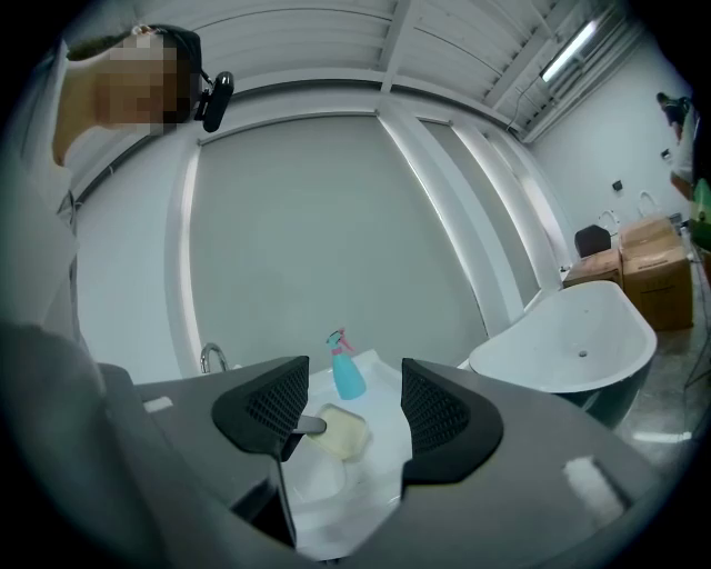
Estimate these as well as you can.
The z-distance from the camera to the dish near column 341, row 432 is 0.240 m.
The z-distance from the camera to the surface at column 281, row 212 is 0.813 m.
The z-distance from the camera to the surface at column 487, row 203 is 1.191 m.
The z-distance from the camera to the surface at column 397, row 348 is 0.778 m.
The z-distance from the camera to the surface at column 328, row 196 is 0.892 m.
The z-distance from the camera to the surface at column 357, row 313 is 0.777 m.
